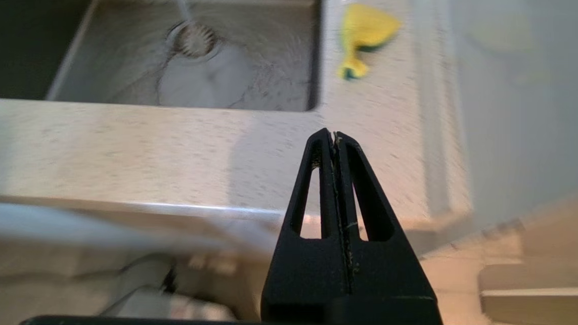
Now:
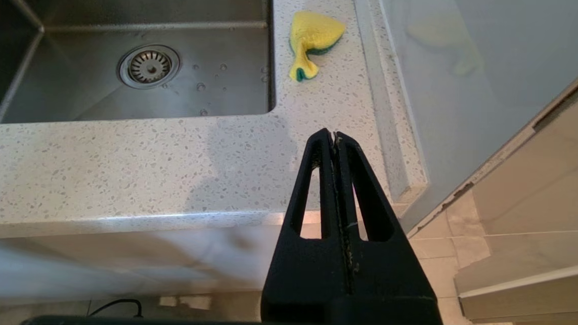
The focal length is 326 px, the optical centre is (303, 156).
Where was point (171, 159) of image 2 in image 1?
[214, 152]
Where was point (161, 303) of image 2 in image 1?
[190, 264]
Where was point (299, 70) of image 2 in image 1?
[347, 69]
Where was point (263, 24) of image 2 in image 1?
[310, 1]
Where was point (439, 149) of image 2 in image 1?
[488, 176]
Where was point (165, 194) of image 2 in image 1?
[207, 185]
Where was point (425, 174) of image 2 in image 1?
[469, 199]
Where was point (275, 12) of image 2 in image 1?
[327, 1]
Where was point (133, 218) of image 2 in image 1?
[176, 206]
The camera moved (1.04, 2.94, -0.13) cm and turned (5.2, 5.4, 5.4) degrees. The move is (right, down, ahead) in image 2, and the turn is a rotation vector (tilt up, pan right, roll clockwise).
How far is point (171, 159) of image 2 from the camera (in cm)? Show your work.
In image 1: (214, 152)
Lens distortion: small
Without the rotation = (214, 152) rotated by (-5.2, -5.4, -5.4) degrees = (181, 192)
Disparity in y = 192 - 159 = 33 px
Pixels from centre = 192 - 156 = 36 px
Depth = (focal length * move down - pixels from centre * move ahead) / disparity = (326 * 2.94 - 36 * (-0.13)) / 33 = (958.44 - (-4.68)) / 33 = 963.12 / 33 = 29.2 cm
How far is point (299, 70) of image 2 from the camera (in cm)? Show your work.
In image 1: (347, 69)
Lens distortion: small
Without the rotation = (347, 69) rotated by (-5.2, -5.4, -5.4) degrees = (309, 98)
Disparity in y = 98 - 70 = 28 px
Pixels from centre = 98 - 156 = -58 px
Depth = (focal length * move down - pixels from centre * move ahead) / disparity = (326 * 2.94 - (-58) * (-0.13)) / 28 = (958.44 - 7.54) / 28 = 950.9 / 28 = 34.0 cm
